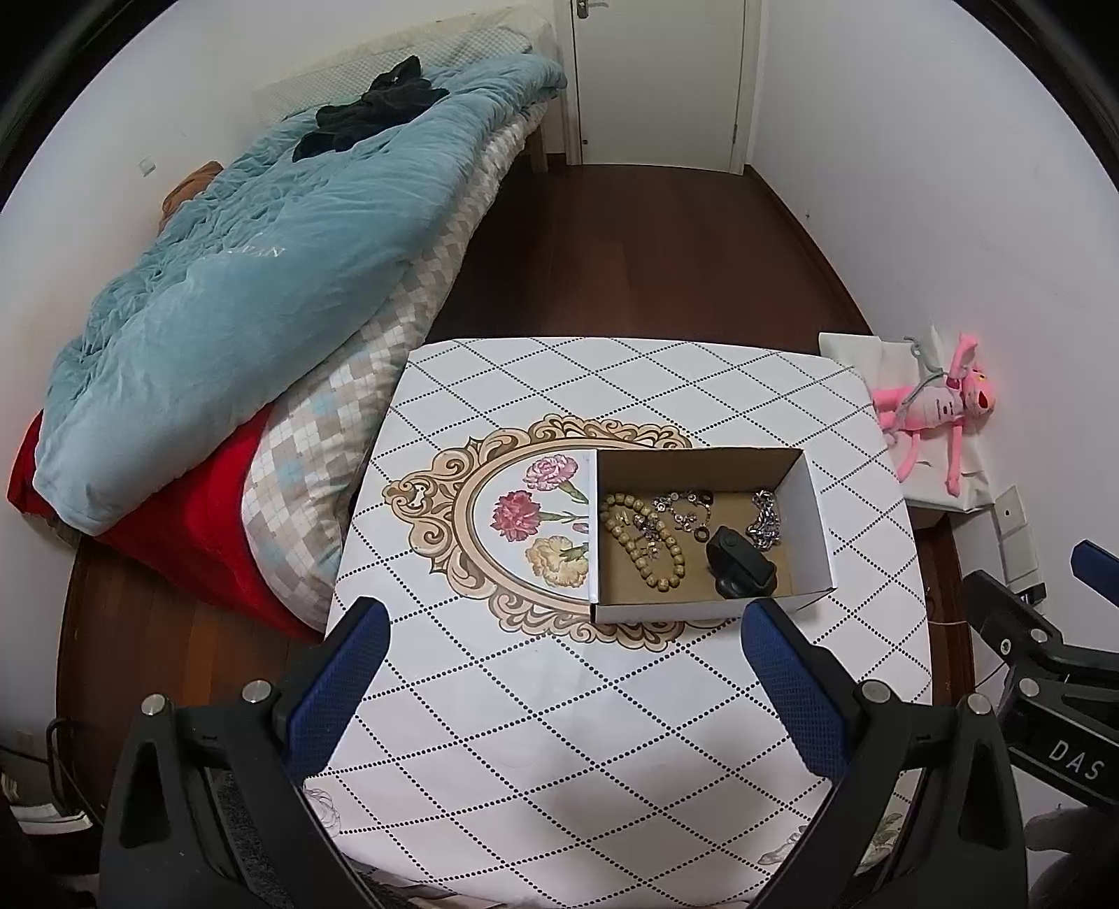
How wide should I open the fingers to get around the jewelry @ 615,522 (centimeters)? A rough figure will do. Format: JSON
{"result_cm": 4}
How distant is the small cardboard box @ 732,475 from the pink plush toy @ 918,405 (centimeters)? A rough figure will do. Format: JSON
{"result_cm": 67}
I'm trying to tell which is farther from the camera, the blue quilt @ 285,256 or the white diamond-patterned cloth @ 499,765. Format: JSON
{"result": "blue quilt"}
Based on this photo, what's the distance between the jewelry @ 615,522 and the blue quilt @ 285,256 (centimeters)? A rough figure will do. Format: JSON
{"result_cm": 48}
Say which is nearer to the lens: the small cardboard box @ 732,475 or the pink plush toy @ 918,405. Format: JSON
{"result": "small cardboard box"}
